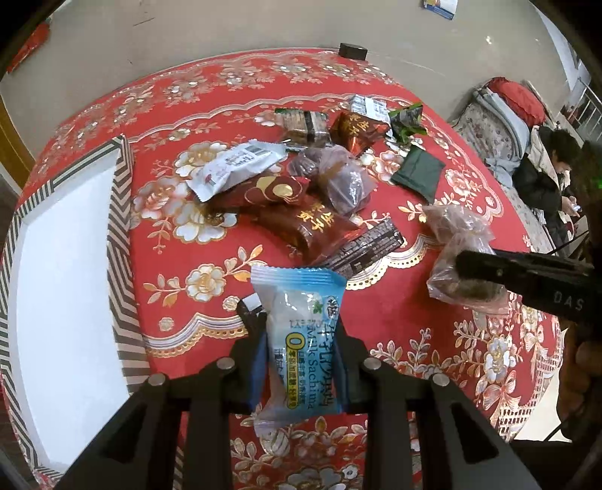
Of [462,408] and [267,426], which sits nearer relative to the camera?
[462,408]

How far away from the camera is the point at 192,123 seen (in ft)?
0.770

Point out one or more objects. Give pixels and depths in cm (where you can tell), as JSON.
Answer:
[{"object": "person", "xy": [546, 181]}, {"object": "black bar", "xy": [365, 249], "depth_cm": 17.1}, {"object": "white packet", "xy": [233, 166], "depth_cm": 16.4}, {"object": "light blue Milk Sachima packet", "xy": [299, 328], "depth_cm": 9.8}, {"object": "small black block", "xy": [352, 50]}]

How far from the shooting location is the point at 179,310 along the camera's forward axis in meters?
0.147

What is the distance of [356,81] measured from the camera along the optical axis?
331mm

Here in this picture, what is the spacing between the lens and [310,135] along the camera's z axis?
0.677ft

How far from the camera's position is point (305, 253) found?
6.26 inches

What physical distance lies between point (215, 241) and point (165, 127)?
0.199 metres

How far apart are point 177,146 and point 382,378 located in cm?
27.8

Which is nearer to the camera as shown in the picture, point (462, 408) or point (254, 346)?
point (462, 408)

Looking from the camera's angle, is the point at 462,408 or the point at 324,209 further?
the point at 324,209

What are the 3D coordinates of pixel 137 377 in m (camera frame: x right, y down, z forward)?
(-0.096, 0.071, 0.101)

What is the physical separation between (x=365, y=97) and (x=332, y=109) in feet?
0.169

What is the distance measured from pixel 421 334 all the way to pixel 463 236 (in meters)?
0.083

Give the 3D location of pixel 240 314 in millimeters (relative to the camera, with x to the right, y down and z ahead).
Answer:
(-39, 37, 150)

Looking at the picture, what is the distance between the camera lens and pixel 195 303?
0.495 feet

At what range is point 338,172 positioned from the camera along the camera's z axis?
16.8 cm

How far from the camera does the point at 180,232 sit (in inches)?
6.76
